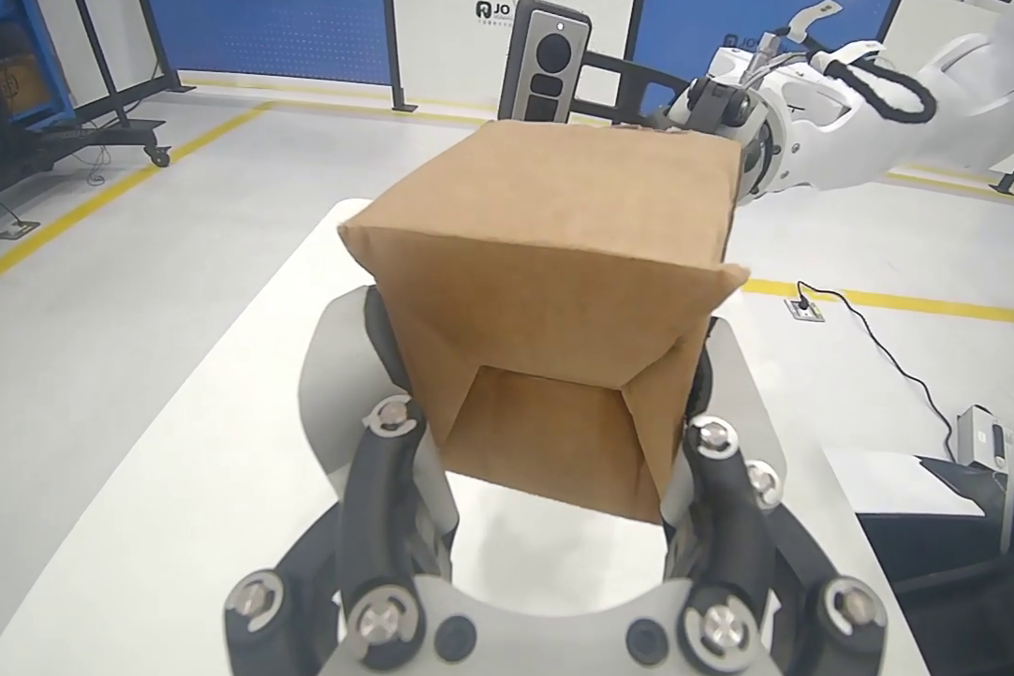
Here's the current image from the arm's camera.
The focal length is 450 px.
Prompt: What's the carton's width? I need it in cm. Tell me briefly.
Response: The carton is approximately 7.4 cm in width.

